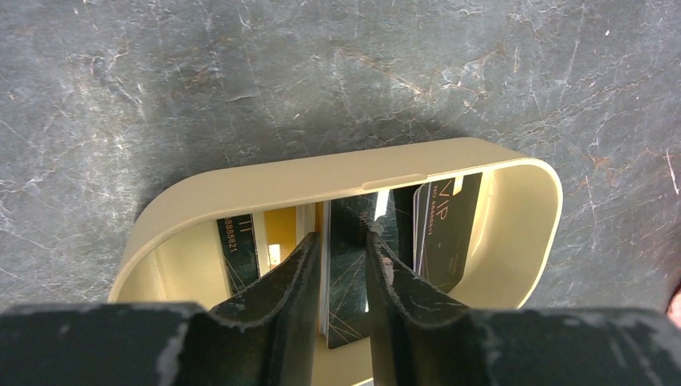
Q1. What is the fingertip distance to the tan tray located at 171,271, in meters?
A1. about 0.072 m

